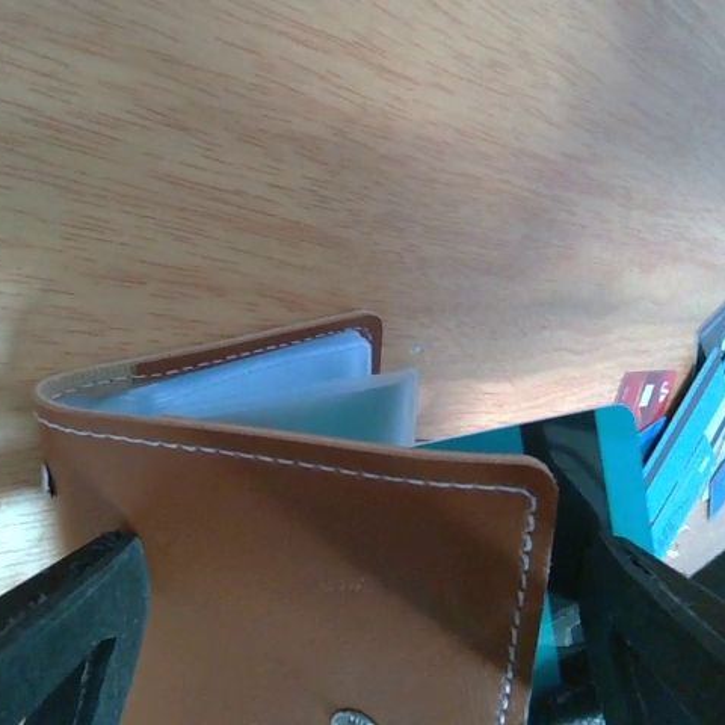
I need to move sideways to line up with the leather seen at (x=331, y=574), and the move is 0.004 meters to the left.
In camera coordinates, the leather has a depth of 0.082 meters.
